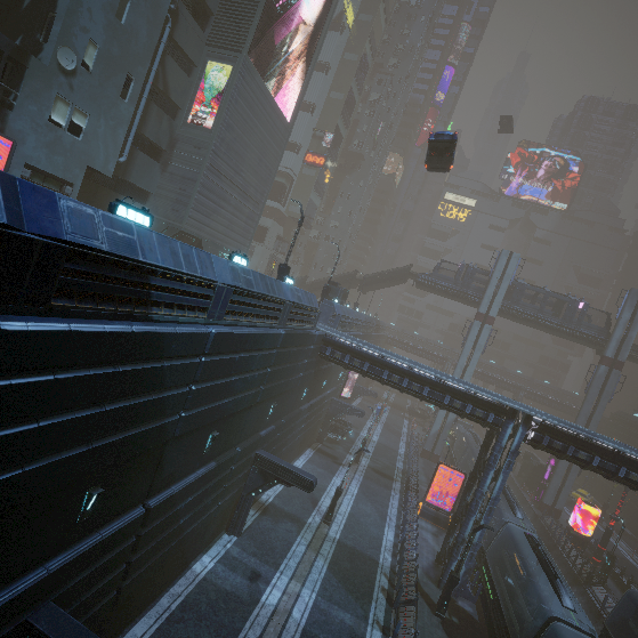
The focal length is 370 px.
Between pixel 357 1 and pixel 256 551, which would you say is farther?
pixel 357 1

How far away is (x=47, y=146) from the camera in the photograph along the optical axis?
17.1m

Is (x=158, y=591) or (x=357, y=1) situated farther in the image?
(x=357, y=1)

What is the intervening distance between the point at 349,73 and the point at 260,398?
55.4 m

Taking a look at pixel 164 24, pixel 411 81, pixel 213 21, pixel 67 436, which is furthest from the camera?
pixel 411 81

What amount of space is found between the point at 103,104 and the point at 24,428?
18345 mm

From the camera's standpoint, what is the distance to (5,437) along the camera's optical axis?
6.38 metres

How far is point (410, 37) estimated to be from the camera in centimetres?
6995

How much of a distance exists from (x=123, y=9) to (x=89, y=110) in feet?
16.9

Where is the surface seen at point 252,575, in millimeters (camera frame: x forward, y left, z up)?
(18091, 3247, -12714)

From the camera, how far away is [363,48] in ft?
178

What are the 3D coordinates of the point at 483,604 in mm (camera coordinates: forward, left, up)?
(21437, -9836, -17045)

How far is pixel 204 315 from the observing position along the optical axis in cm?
1143

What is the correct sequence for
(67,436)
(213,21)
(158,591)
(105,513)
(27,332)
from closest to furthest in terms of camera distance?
1. (27,332)
2. (67,436)
3. (105,513)
4. (158,591)
5. (213,21)

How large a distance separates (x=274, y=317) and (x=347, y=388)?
99.9 feet

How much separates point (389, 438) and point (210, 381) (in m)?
39.7

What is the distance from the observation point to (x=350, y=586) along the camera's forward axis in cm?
1969

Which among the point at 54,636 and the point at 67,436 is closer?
the point at 67,436

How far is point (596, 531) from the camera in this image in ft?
136

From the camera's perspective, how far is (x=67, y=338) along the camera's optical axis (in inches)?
267

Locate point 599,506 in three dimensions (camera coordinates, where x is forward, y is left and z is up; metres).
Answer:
(52.00, -41.02, -27.34)

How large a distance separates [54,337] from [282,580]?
1779cm

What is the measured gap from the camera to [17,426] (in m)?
6.58
